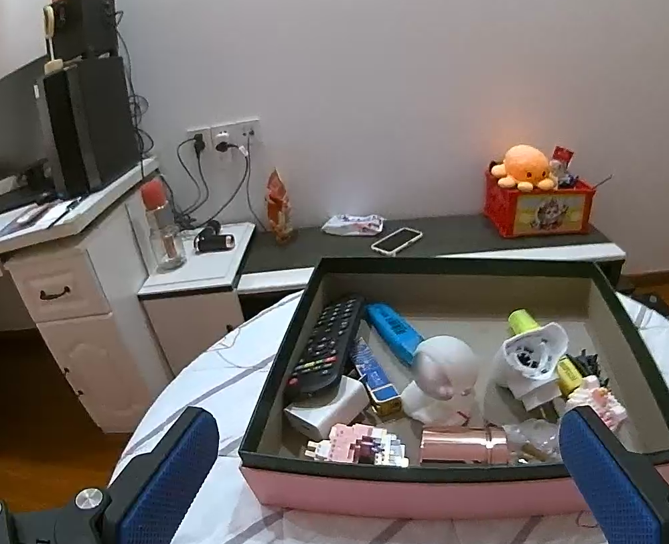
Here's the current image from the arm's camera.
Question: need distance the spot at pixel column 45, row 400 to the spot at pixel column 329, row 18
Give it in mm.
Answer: 1740 mm

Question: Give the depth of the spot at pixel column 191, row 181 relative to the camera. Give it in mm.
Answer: 1329 mm

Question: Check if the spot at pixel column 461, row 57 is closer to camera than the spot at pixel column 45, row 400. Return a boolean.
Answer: true

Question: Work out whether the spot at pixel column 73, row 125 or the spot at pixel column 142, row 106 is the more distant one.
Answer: the spot at pixel column 142, row 106

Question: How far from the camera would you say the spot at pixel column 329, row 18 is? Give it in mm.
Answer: 1091 mm

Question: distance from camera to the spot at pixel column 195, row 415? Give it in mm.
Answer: 102 mm

